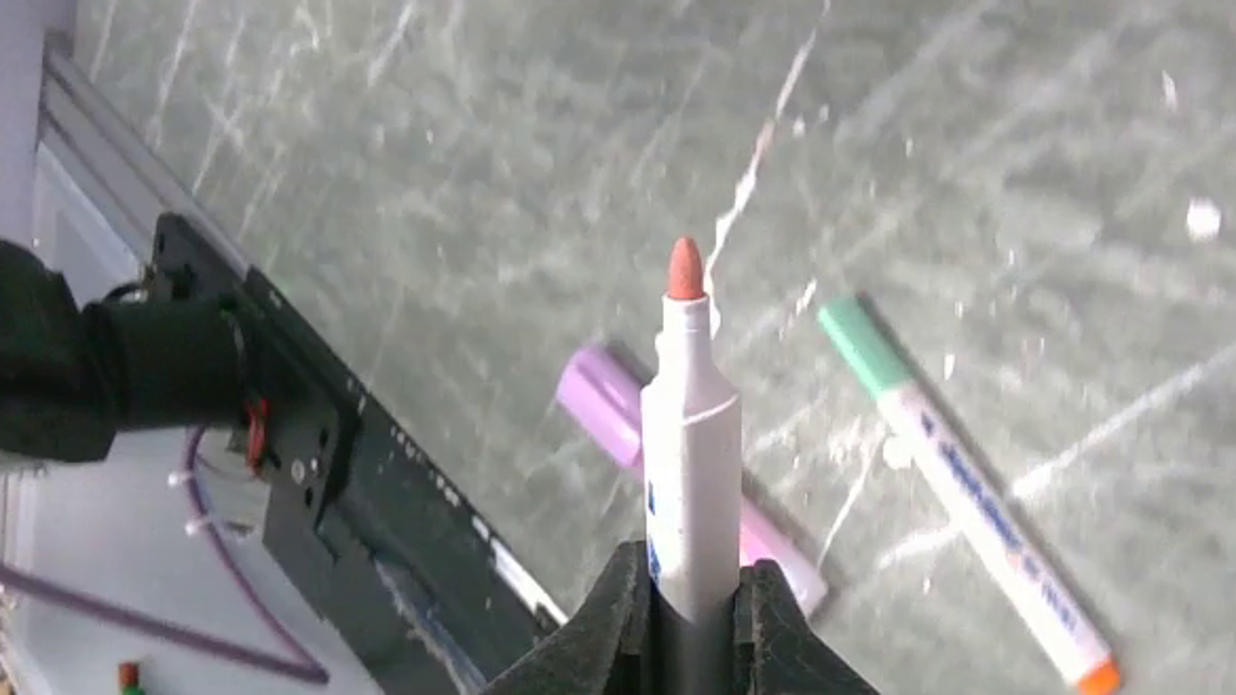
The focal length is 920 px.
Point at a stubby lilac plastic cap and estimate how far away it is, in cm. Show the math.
Location: (596, 387)
Endpoints: (587, 429), (637, 384)
Span in pixels = √((637 - 587)² + (429 - 384)²) = 67 px
Actual span ≈ 2.2 cm
Distance from the camera = focal length × actual span / span in pixels = 920 × 2.2 / 67 = 30.2 cm
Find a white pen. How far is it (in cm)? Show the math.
Location: (689, 408)
Endpoints: (651, 573), (738, 573)
Span in pixels = 738 - 651 = 87 px
Actual span ≈ 1.2 cm
Distance from the camera = focal length × actual span / span in pixels = 920 × 1.2 / 87 = 12.7 cm
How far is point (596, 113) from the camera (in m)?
0.305
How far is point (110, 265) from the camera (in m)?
0.560
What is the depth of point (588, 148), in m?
0.310
